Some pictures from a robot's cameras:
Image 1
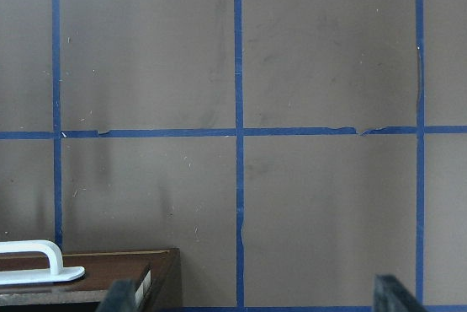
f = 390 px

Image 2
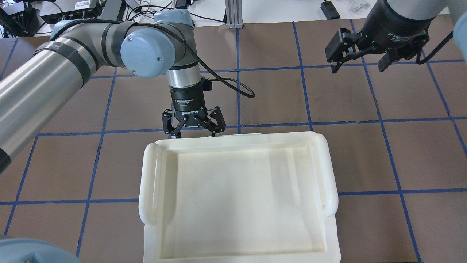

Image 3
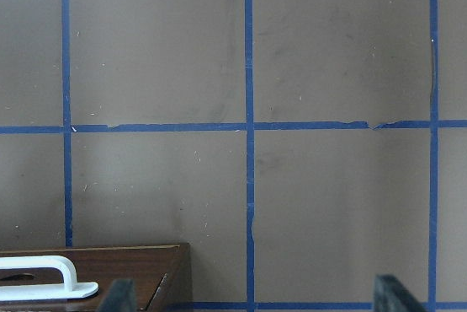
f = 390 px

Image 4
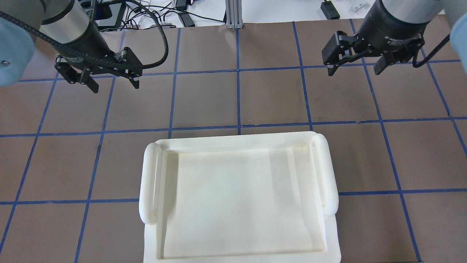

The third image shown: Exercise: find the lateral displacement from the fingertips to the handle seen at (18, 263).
left 0.221m
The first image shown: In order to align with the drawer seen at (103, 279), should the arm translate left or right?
left
